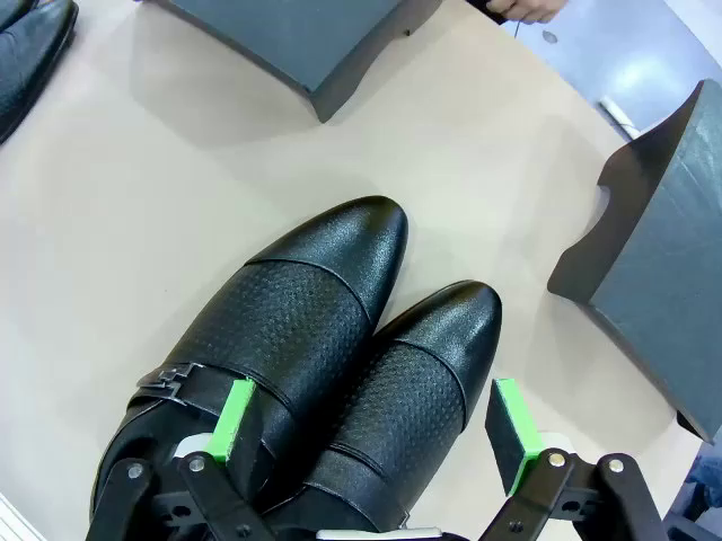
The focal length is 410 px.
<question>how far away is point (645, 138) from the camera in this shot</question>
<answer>That's 270 millimeters.</answer>
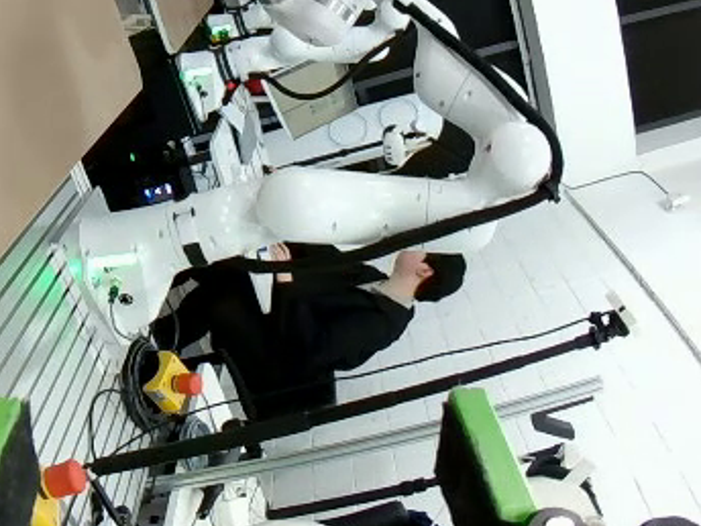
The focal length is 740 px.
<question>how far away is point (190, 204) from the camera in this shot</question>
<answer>That's 1077 millimeters.</answer>
